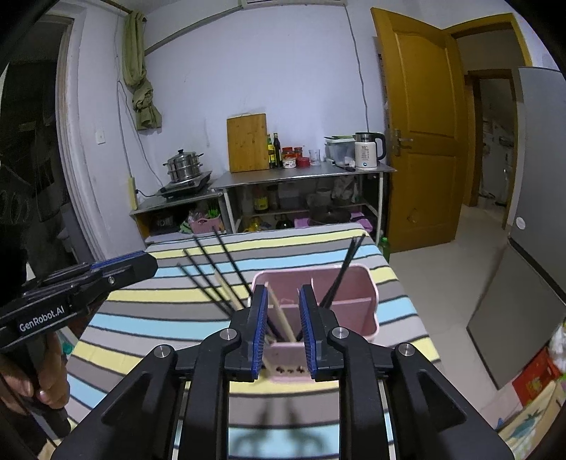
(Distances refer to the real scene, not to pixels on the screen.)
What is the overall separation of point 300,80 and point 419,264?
5.641 ft

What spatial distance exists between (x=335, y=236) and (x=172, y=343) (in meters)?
0.506

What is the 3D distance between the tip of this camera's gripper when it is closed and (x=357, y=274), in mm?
176

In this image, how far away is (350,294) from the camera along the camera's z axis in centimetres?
28.6

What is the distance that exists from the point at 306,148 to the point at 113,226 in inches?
60.26

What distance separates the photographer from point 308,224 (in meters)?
1.580

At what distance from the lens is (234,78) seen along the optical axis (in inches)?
52.65

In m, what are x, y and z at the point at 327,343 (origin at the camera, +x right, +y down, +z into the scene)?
(0.018, 0.041, 0.077)

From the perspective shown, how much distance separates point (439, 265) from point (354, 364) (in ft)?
6.053

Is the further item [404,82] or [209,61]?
[209,61]

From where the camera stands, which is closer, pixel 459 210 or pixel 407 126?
pixel 407 126

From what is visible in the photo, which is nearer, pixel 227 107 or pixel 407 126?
pixel 407 126

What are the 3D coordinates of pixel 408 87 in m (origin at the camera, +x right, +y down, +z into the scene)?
(0.871, -1.034, 1.031)

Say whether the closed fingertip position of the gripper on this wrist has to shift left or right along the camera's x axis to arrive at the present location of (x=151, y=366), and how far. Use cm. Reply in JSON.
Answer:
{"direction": "left", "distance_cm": 4.8}

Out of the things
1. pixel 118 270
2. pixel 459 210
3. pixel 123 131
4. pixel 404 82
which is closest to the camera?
pixel 118 270

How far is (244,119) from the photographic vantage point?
4.821 ft

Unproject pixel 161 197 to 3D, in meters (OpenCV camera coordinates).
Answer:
(-0.895, -0.306, 1.437)

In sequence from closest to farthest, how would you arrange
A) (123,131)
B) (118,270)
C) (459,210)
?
(118,270), (123,131), (459,210)

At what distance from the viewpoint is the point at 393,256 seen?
162.1 cm

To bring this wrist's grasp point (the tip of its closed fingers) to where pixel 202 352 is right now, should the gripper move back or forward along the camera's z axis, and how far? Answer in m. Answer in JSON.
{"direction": "back", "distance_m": 0.062}

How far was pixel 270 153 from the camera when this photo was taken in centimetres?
157.9

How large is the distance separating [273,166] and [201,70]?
3.409ft

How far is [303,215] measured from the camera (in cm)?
167.8

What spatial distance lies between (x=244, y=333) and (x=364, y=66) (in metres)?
1.971

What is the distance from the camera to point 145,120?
1.312m

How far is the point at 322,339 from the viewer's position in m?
0.079

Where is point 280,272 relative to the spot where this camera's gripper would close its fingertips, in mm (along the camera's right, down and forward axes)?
(-2, 10, 156)
